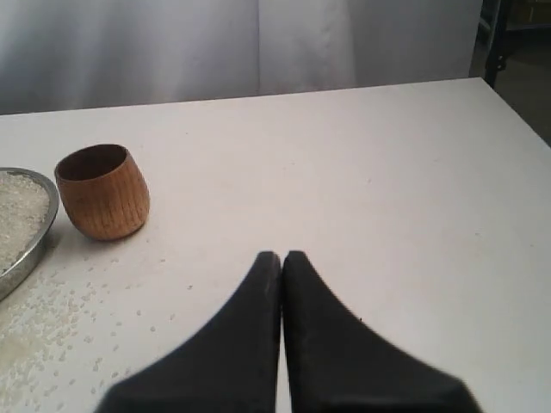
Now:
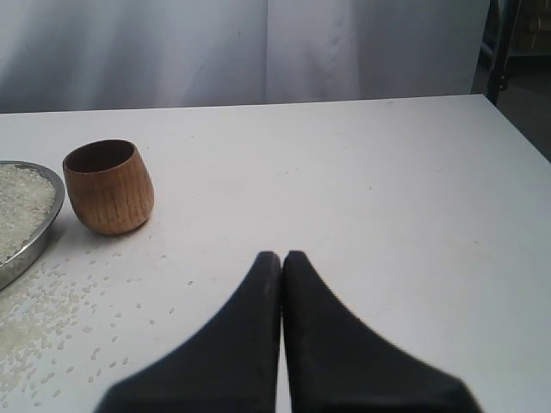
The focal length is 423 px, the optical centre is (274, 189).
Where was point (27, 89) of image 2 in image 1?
[17, 89]
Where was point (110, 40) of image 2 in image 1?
[99, 36]
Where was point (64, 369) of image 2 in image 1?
[66, 381]
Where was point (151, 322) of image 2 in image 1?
[152, 329]
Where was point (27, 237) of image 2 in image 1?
[23, 248]
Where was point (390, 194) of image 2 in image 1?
[388, 187]
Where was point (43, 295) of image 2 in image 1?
[42, 305]
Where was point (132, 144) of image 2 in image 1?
[124, 149]
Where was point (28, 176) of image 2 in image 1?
[22, 183]
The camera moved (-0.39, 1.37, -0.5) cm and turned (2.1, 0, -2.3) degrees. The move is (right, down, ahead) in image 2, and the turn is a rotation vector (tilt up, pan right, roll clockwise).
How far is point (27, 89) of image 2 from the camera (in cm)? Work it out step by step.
Match in image 1: (17, 89)
Lens distortion: small
Without the rotation = (17, 89) rotated by (-2.1, 0, 2.3) degrees = (23, 95)
Disparity in y = 95 - 89 = 6 px, too small to triangulate
Depth ≈ 87.4 cm
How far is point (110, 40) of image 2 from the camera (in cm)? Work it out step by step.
Match in image 1: (99, 36)
Lens distortion: small
Without the rotation = (99, 36) rotated by (-2.1, 0, 2.3) degrees = (107, 47)
Disparity in y = 47 - 40 = 7 px, too small to triangulate
Depth ≈ 84.4 cm
